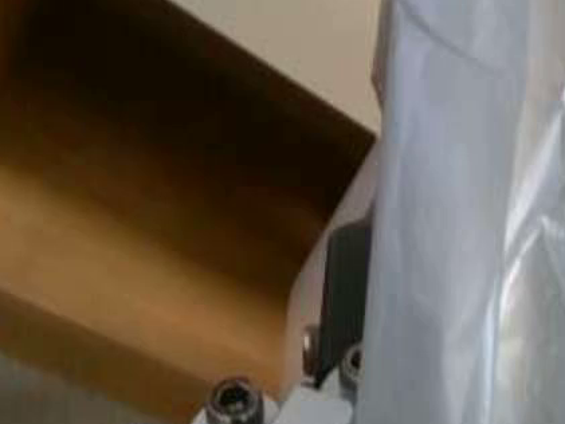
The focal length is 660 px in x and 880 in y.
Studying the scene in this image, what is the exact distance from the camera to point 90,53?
0.613 m

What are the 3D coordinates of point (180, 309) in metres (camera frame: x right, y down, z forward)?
(-0.077, 0.056, 0.517)

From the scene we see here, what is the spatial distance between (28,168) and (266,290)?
7.86 inches

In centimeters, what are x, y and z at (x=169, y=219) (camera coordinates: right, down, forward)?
(-9.1, 0.4, 55.8)

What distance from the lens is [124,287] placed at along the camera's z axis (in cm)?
50.1

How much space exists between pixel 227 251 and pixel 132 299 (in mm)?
99

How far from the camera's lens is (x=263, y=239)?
60.4 cm

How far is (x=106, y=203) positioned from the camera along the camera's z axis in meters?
0.533

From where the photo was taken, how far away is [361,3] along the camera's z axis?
0.327 meters

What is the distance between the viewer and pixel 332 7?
33.0 centimetres

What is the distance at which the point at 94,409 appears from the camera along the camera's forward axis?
1.701 ft

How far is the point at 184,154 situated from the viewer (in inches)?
23.97

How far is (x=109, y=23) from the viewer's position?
25.51 inches

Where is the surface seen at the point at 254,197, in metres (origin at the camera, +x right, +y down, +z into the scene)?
(-0.025, -0.010, 0.628)

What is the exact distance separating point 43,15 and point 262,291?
268 millimetres

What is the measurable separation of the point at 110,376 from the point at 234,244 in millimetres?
133
